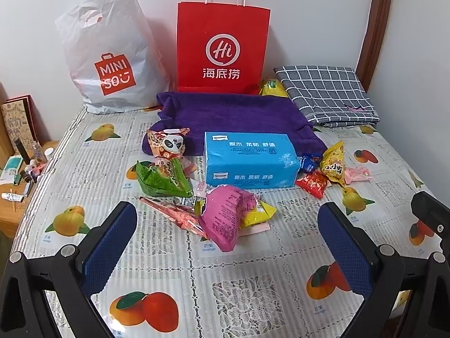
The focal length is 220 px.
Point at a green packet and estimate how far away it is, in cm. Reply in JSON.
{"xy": [163, 179], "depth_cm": 29.8}
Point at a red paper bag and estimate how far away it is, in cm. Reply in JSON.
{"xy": [220, 39], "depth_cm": 49.2}
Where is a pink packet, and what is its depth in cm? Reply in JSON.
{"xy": [226, 204], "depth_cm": 25.3}
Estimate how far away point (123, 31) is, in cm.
39.1
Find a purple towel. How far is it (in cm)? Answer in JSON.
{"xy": [202, 113], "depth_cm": 54.3}
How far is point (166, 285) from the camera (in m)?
0.22
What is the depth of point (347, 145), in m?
0.50
